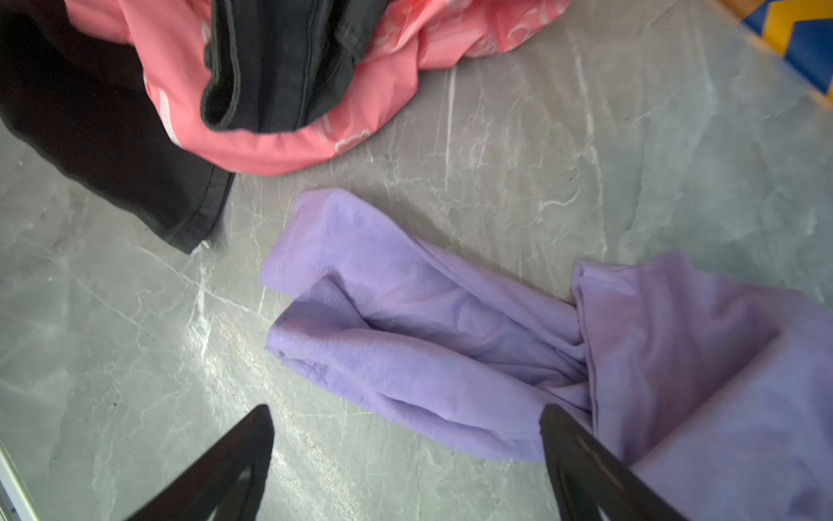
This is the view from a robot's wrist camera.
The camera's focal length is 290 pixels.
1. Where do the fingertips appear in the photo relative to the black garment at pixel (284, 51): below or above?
below
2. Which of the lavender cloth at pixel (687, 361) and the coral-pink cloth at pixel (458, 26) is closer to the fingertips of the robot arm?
lavender cloth
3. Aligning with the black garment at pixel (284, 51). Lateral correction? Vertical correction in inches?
2.5 left, 4.2 up
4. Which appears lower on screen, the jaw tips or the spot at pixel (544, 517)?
the spot at pixel (544, 517)
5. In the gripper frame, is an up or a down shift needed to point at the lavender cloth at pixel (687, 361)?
down
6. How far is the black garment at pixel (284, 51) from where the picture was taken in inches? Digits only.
6.1
